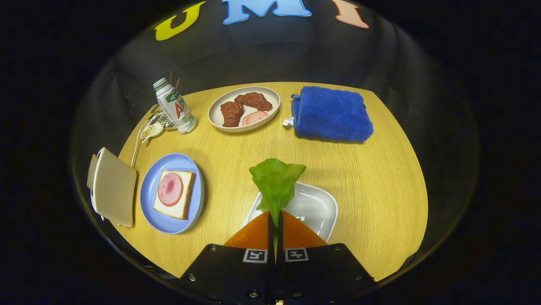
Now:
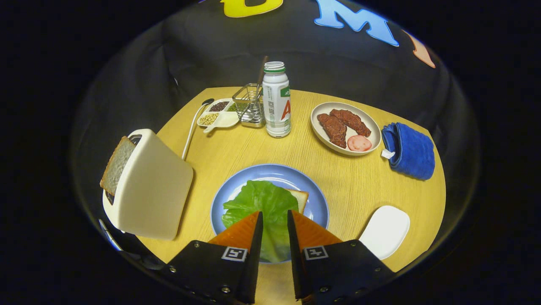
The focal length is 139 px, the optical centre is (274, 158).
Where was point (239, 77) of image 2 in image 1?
hidden
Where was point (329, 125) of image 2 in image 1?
[225, 111]
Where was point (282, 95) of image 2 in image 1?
[168, 101]
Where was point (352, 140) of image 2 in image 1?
[247, 117]
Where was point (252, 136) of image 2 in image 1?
[171, 137]
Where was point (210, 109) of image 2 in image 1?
[150, 123]
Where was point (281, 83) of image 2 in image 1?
[165, 93]
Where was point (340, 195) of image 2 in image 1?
[226, 171]
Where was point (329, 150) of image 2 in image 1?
[223, 132]
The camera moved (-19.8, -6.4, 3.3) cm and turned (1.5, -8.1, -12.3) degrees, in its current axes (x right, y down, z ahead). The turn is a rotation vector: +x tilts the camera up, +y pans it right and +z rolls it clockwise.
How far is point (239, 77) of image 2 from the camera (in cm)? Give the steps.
Same point in image 1: hidden, so can't triangulate
Estimated depth ≈ 55.0 cm
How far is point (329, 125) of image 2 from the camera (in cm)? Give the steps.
Same point in image 1: (225, 111)
Lens distortion: too large to triangulate
Estimated depth ≈ 33.9 cm
